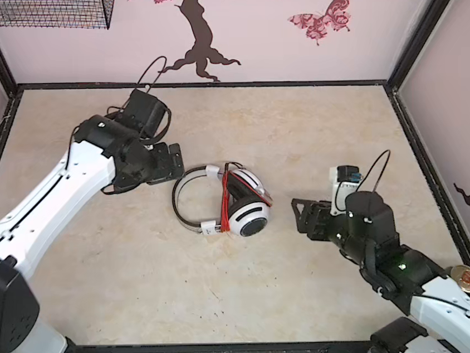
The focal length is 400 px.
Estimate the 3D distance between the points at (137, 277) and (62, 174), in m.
0.46
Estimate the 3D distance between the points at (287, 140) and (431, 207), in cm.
37.7
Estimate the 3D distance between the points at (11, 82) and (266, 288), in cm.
91.6
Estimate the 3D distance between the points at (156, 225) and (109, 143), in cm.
45.4
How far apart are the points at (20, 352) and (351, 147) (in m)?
0.90
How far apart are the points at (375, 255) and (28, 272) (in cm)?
49.6
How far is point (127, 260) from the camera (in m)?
0.90
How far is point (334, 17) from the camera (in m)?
1.13
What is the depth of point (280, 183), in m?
1.03
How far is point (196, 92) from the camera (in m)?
1.20
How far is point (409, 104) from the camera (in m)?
1.23
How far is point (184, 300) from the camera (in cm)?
84.4
